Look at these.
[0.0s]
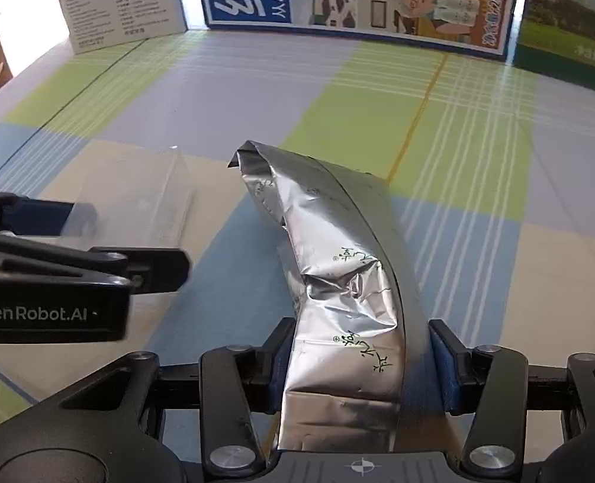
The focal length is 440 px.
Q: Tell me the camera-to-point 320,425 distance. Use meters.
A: 0.093
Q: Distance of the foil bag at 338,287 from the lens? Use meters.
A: 0.108
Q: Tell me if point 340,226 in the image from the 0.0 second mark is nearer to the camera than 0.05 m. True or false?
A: False.
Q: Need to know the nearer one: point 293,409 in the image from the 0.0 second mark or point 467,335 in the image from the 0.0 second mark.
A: point 293,409 in the image from the 0.0 second mark
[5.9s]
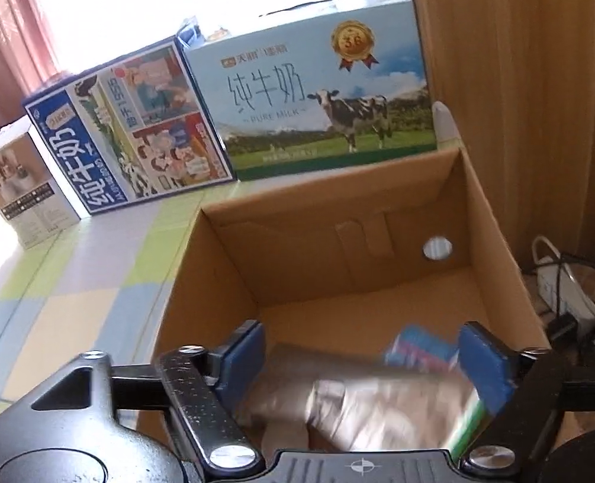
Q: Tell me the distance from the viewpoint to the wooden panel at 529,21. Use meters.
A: 0.505
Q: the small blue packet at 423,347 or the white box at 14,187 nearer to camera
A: small blue packet
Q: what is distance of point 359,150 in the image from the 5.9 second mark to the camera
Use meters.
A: 0.528
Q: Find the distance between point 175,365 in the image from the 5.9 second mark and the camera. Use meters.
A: 0.095
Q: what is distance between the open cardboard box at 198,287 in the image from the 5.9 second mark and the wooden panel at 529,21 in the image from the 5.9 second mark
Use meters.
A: 0.554
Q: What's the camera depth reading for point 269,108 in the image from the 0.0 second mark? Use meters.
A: 0.289
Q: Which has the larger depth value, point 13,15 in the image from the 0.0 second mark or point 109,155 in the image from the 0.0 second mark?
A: point 13,15 in the image from the 0.0 second mark
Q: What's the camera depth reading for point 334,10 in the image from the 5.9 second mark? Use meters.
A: 0.419
